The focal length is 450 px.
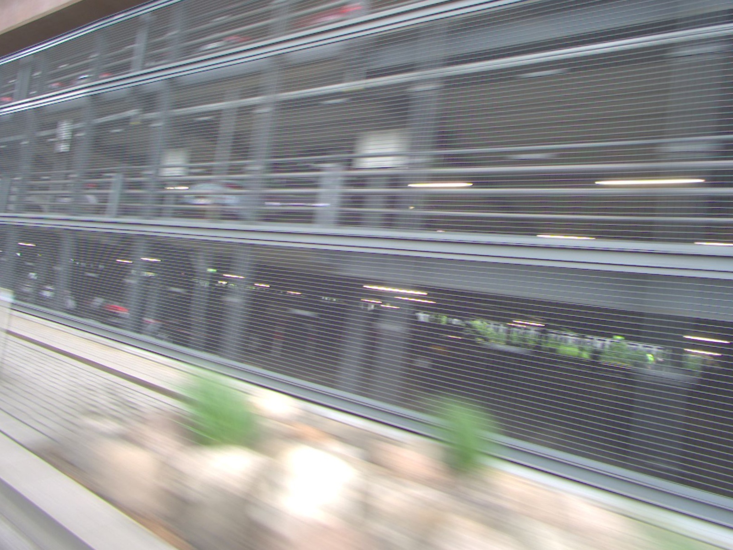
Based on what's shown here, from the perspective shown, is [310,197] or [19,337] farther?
[19,337]

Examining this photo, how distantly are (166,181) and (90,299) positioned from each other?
2543 millimetres

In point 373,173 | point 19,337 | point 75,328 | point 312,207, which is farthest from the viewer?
point 75,328

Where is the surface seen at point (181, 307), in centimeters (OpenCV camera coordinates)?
(-276, 47, 672)

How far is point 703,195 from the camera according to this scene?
12.5 feet

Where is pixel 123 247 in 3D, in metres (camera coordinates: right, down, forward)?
(-4.45, -0.48, 8.28)

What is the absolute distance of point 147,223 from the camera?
7464mm

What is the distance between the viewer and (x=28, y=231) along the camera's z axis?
32.0ft

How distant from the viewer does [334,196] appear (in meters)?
5.79

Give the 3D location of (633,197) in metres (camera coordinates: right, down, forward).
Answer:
(2.28, -0.64, 3.88)

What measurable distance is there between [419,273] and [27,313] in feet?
28.8

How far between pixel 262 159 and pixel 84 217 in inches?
191

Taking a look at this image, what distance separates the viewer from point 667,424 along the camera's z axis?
6068 mm

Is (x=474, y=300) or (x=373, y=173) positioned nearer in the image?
(x=474, y=300)

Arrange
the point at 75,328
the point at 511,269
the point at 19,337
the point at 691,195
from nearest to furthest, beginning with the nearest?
the point at 691,195, the point at 511,269, the point at 19,337, the point at 75,328

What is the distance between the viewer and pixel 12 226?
10.2 meters

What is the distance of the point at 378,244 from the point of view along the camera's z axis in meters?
5.15

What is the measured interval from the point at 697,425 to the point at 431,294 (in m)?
10.8

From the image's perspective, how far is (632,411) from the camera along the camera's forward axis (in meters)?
6.84

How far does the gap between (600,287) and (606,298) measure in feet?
0.35

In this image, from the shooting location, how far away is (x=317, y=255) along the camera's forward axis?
18.4ft

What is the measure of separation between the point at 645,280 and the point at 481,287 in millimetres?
1483

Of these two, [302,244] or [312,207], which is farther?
[312,207]
